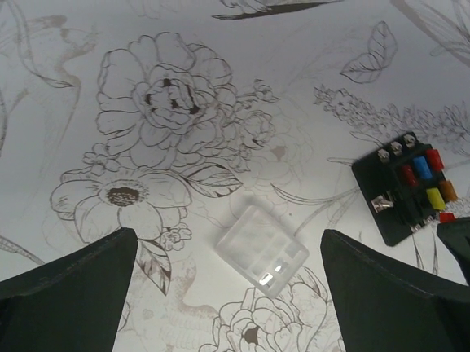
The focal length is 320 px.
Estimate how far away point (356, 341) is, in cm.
10.9
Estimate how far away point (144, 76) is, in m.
0.242
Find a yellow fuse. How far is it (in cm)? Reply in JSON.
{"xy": [438, 204], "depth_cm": 26.9}
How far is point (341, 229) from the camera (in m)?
0.281
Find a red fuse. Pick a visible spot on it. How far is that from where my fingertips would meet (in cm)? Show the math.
Where the fingertips would meet: at (218, 235), depth ≈ 15.0 cm
Red fuse: at (432, 155), depth ≈ 26.8 cm
Ahead = object depth - fingertip depth = 26.8 - 15.0 = 11.8 cm
Right of the fingertips ≈ 17.7 cm
Down from the fingertips ≈ -5.3 cm
Distance = √(ahead² + right² + down²) = √(11.8² + 17.7² + (-5.3)²) = 21.9 cm
